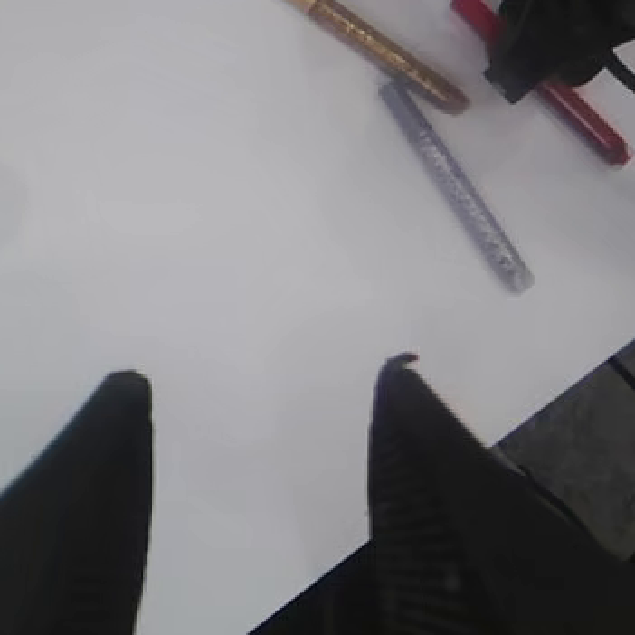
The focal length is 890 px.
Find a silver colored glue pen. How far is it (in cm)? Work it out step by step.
Pixel: (445, 170)
Endpoints: (385, 83), (525, 290)
Apparent size = √((525 − 385)² + (290 − 83)²) = 250 px
Real size ≈ 13.0 cm
Distance = focal length × real size ÷ apparent size = 890 × 13.0 ÷ 250 = 46.3 cm
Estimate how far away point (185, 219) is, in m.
0.44
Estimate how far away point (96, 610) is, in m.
0.09
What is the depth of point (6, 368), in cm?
41.2
